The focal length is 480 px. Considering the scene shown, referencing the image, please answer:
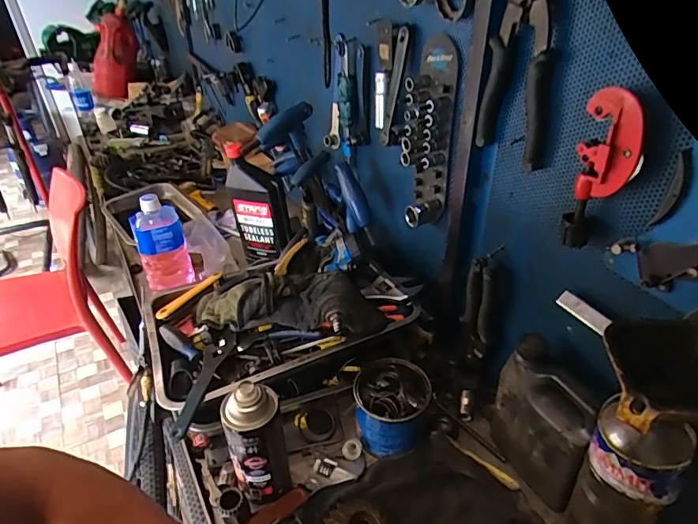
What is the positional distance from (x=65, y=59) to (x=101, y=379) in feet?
4.009

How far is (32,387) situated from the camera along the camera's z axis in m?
1.844

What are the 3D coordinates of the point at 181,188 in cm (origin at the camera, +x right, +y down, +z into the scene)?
(-44.3, -19.5, 127.8)

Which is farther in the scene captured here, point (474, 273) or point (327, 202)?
point (327, 202)

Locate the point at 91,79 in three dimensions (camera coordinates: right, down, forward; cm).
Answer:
(-109.3, -77.7, 206.0)

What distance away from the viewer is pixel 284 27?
99.6cm

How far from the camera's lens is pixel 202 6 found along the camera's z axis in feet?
4.316

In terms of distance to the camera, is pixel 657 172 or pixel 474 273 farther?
pixel 474 273

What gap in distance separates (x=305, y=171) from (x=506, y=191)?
38.1 cm

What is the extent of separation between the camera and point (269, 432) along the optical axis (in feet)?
1.796

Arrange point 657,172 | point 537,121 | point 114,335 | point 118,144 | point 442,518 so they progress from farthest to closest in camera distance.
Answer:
point 114,335 → point 118,144 → point 442,518 → point 537,121 → point 657,172

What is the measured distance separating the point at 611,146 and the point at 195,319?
63.4cm

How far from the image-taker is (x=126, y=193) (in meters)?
1.207

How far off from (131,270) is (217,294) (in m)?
0.363

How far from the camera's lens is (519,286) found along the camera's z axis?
2.020ft

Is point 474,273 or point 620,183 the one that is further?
point 474,273

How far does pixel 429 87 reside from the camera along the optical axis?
628mm

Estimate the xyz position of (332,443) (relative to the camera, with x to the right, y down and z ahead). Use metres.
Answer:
(-0.024, 0.253, 0.676)

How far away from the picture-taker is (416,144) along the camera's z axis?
2.144ft

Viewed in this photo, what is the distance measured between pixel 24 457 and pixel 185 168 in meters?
1.148

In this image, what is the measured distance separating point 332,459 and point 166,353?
0.935 feet

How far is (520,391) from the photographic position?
0.561m

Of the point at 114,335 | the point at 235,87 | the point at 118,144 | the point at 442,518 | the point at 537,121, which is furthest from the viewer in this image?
the point at 114,335
